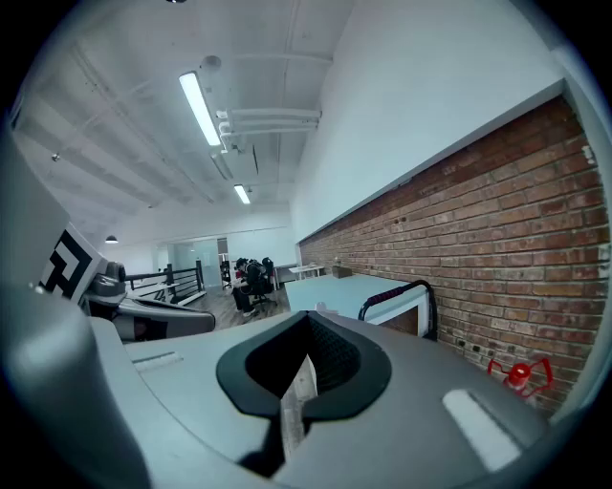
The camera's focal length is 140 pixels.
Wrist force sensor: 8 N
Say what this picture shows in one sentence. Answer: It is a fisheye view past a grey gripper into a bright indoor workspace with a brick wall, white tables and someone seated in the background.
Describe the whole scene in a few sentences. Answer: A wide fisheye view shows a large room with a white ceiling, long ceiling lights and a wall that is white above and exposed brick below. Grey gripper parts with a dark opening fill the foreground, and a pale table stands just beyond them. Farther back there are black office chairs, a seated person and a dark railing.
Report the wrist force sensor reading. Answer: 8 N
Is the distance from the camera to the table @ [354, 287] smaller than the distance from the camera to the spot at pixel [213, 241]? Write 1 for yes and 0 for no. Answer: 1
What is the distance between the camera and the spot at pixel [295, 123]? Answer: Approximately 157.4 cm
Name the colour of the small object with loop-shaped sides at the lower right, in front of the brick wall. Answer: It is red.
